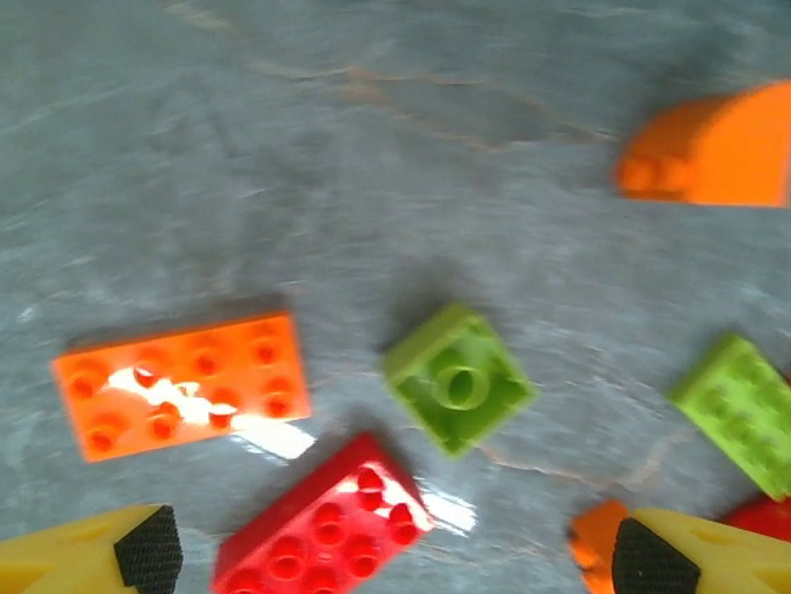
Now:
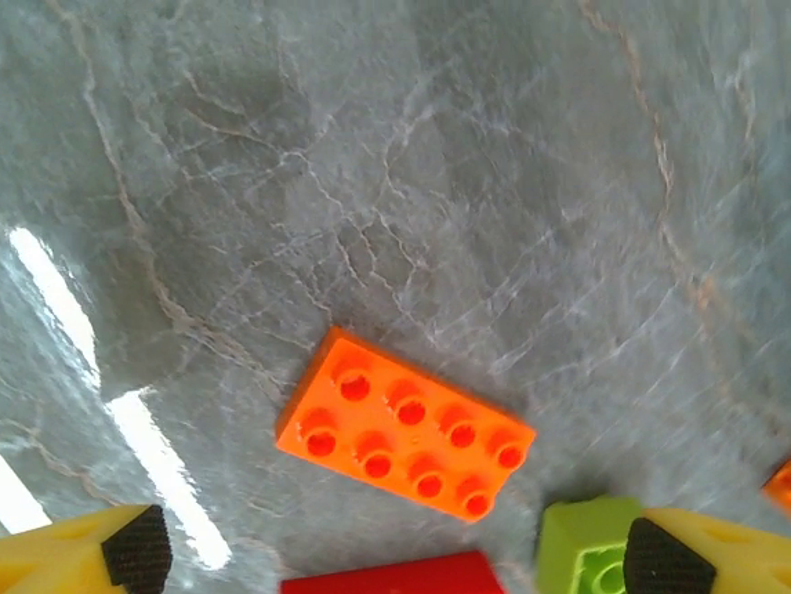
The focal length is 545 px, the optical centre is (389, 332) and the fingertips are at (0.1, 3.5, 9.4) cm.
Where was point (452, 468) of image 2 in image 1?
[229, 391]
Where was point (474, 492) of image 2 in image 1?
[264, 398]
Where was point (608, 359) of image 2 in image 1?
[321, 207]
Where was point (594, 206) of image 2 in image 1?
[176, 103]
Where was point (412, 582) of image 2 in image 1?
[304, 492]
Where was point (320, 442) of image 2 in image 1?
[101, 441]
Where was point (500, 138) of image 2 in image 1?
[45, 123]
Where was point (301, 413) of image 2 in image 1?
[79, 428]
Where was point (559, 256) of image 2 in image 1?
[187, 164]
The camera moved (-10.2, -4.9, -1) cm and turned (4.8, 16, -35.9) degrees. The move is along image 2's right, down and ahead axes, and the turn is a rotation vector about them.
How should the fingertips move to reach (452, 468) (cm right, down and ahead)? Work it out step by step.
Same point in image 1: (229, 391)
Lens distortion: small
With the camera's turn undone = (229, 391) rotated by (-4.8, -16, 35.9) degrees = (33, 274)
Disparity in x = 33 - 452 = -419 px
Pixels from centre = 33 - 389 = -356 px
Depth = (focal length · move right - pixels from centre · move ahead) / disparity = (545 · (-10.2) - (-356) · (-1)) / (-419) = (-5559 - 356) / (-419) = -5915 / (-419) = 14.1 cm
Right of the camera = (x - centre x) · depth / focal length = (452 - 389) · 14.1 / 545 = 1.6 cm
Down from the camera = (y - centre y) · depth / focal length = (468 - 332) · 14.1 / 545 = 3.5 cm
From the fingertips = (right, down, depth) - fingertips = (1.6, 3.5, 14.1) - (0.1, 3.5, 9.4) = (1.5, 0.0, 4.7) cm
Between the fingers? no
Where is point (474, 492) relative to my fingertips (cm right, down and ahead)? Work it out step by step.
Same point in image 1: (264, 398)
Lens distortion: small
With the camera's turn undone = (264, 398) rotated by (-4.8, -16, 35.9) degrees = (64, 305)
Disparity in x = 64 - 474 = -410 px
Pixels from centre = 64 - 389 = -325 px
Depth = (focal length · move right - pixels from centre · move ahead) / disparity = (545 · (-10.2) - (-325) · (-1)) / (-410) = (-5559 - 325) / (-410) = -5884 / (-410) = 14.4 cm
Right of the camera = (x - centre x) · depth / focal length = (474 - 389) · 14.4 / 545 = 2.2 cm
Down from the camera = (y - centre y) · depth / focal length = (492 - 332) · 14.4 / 545 = 4.2 cm
From the fingertips = (right, down, depth) - fingertips = (2.2, 4.2, 14.4) - (0.1, 3.5, 9.4) = (2.1, 0.7, 5.0) cm
Between the fingers? no
